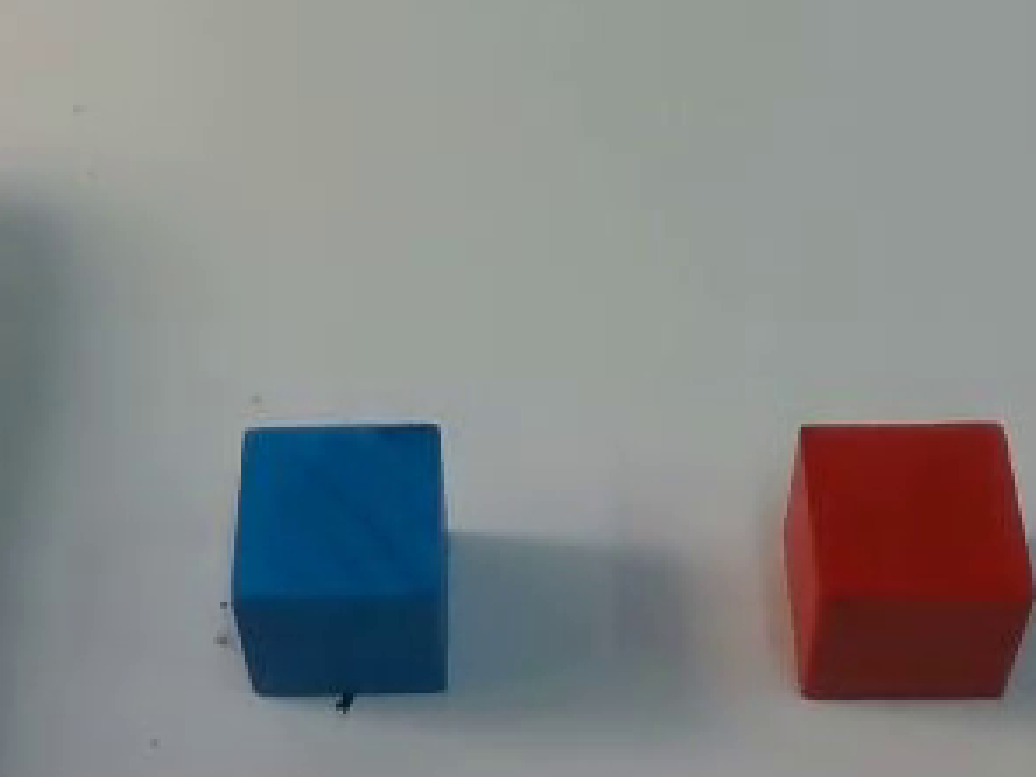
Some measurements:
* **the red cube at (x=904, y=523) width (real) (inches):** 2.2
